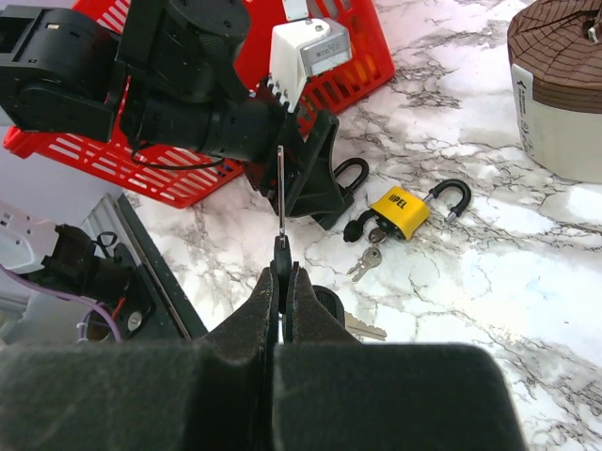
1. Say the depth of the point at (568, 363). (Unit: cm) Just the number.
25.1
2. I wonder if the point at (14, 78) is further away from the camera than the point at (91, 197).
no
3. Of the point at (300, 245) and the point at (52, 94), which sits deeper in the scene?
point at (300, 245)
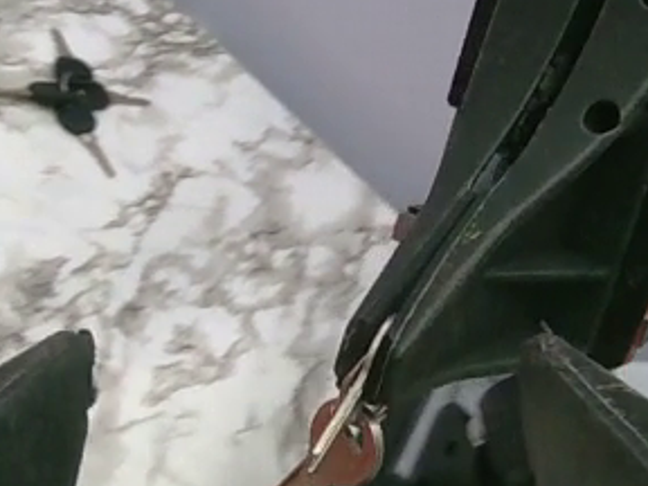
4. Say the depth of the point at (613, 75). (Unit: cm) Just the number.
20.0
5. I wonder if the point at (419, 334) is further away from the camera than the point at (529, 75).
no
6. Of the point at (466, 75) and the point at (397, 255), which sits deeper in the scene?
point at (466, 75)
